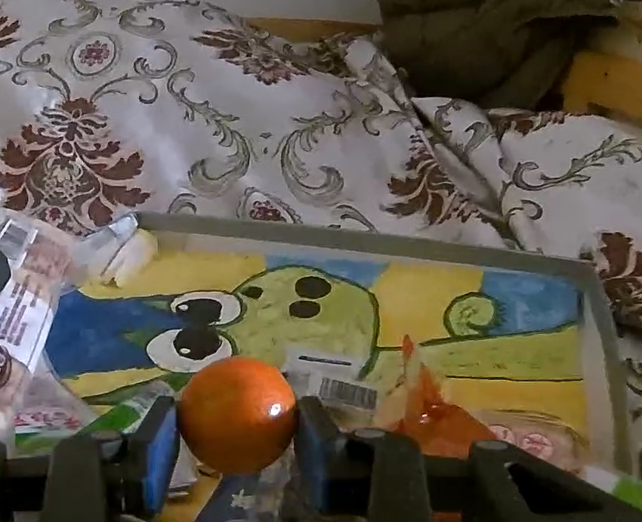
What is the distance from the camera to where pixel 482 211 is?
487 millimetres

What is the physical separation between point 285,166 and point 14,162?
26.4 cm

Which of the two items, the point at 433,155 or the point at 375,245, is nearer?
the point at 375,245

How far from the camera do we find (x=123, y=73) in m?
0.575

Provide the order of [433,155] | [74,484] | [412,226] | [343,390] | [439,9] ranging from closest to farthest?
[74,484] → [343,390] → [412,226] → [433,155] → [439,9]

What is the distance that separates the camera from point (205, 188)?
1.668ft

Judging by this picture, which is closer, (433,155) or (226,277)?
(226,277)

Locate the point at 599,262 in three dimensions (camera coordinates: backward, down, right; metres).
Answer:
(-0.373, 0.000, 0.204)

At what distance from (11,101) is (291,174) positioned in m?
0.310

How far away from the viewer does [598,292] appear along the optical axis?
321mm

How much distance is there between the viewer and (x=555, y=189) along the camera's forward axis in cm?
46.0

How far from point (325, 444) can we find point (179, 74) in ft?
1.861

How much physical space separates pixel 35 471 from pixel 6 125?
52.9cm

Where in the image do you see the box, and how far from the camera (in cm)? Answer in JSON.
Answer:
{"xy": [600, 323], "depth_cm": 30.2}

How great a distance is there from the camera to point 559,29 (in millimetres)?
572

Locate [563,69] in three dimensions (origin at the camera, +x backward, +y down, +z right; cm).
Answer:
(-59.6, -22.4, 29.4)

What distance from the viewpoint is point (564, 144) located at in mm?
477

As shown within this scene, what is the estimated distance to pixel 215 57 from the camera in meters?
0.611
